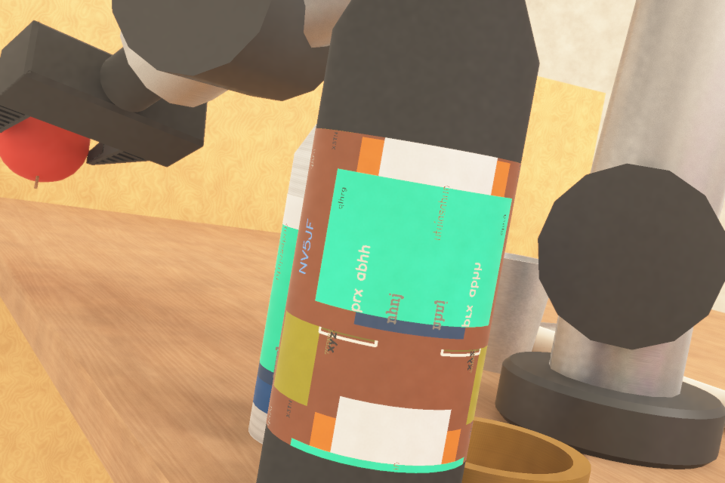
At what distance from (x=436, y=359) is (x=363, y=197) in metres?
0.060

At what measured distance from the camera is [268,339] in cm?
46.0

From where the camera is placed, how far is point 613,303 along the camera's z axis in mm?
539

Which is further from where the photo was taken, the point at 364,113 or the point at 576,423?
the point at 576,423

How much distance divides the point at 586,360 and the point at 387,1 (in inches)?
12.44

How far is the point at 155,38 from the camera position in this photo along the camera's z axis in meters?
0.530

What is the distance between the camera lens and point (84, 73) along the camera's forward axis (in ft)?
2.109

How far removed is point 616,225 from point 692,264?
0.046 meters

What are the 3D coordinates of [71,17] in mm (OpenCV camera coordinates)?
(-435, -335, 1420)

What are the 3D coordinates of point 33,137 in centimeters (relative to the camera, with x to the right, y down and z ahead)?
(-24.8, -7.8, 71.6)

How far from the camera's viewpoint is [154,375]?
547 millimetres

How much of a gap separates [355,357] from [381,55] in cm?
10.1

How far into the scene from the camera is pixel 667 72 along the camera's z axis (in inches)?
21.41

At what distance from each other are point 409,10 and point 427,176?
55 millimetres

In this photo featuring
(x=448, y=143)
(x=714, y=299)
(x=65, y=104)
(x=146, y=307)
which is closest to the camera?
(x=448, y=143)

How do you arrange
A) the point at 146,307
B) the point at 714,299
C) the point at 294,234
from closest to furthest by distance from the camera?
the point at 294,234 → the point at 714,299 → the point at 146,307

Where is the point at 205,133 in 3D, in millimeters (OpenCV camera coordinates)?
(-254, -176, 1542)

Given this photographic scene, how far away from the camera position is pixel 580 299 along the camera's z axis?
1.791 ft

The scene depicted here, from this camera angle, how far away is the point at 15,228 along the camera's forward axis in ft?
3.570

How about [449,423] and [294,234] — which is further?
[294,234]

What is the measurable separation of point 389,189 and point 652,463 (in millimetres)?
302

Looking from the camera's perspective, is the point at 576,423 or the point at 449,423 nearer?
the point at 449,423

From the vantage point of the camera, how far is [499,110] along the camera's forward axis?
1.040ft
